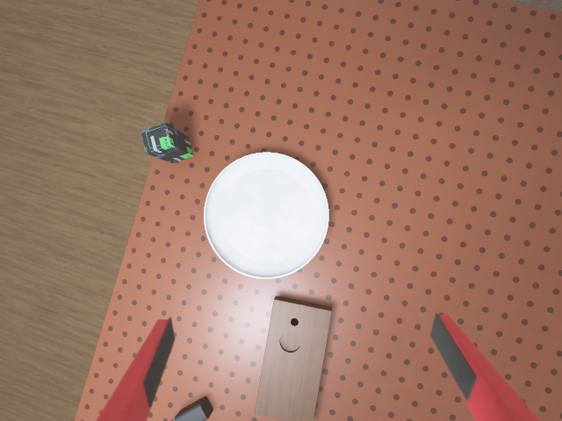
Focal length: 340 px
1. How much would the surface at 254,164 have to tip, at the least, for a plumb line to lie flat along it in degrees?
67 degrees
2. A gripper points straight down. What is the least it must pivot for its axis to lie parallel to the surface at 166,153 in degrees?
0 degrees
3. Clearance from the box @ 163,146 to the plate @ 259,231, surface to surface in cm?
5.4 centimeters
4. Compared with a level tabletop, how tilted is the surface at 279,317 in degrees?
0 degrees
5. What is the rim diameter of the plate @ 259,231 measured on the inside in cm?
17.3 centimeters
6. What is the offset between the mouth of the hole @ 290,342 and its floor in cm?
0.6 centimeters
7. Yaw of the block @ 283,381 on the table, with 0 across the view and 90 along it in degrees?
80 degrees
